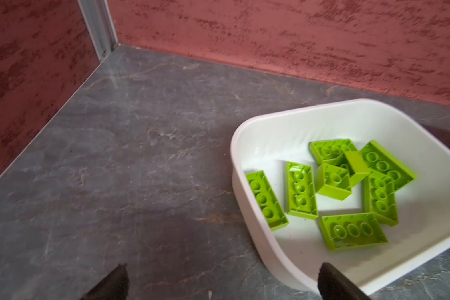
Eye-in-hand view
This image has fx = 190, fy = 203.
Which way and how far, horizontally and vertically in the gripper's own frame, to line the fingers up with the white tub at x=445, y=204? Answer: Right 24.7 cm, down 4.4 cm.
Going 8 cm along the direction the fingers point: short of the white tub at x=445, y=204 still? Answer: Yes.
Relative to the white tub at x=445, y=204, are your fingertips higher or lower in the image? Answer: Lower.
